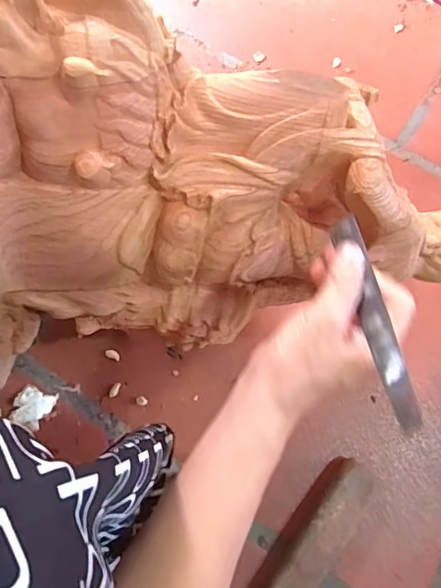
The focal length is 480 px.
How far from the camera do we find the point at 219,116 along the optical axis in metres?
0.319

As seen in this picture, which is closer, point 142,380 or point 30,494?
point 30,494

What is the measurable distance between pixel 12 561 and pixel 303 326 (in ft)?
0.672

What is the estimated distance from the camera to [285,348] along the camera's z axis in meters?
0.294

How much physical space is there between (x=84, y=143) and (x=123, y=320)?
208 millimetres

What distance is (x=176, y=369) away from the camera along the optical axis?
57.3 cm

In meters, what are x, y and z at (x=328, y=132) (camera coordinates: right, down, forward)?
(0.074, -0.111, 0.320)

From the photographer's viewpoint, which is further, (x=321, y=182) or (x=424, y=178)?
(x=424, y=178)

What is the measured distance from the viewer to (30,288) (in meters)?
0.390

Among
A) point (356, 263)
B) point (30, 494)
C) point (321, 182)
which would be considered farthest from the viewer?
point (321, 182)

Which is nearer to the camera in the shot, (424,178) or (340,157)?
(340,157)

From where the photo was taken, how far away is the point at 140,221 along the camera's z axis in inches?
13.64

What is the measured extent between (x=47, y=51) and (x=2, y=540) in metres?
0.247

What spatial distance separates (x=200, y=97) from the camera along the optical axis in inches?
12.38

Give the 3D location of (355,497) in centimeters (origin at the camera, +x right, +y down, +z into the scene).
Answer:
(13.7, 20.5, 51.2)

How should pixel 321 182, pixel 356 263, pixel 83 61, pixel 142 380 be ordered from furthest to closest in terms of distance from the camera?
pixel 142 380 → pixel 321 182 → pixel 356 263 → pixel 83 61

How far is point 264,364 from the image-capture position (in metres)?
0.300

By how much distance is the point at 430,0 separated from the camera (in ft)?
2.485

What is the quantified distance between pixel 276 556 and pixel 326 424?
0.143 m

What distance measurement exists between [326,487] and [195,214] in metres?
0.341

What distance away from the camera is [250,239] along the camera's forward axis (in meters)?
0.366

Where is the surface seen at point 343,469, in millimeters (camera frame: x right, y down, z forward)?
(129, 184, 528)

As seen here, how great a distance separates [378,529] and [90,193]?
466 millimetres
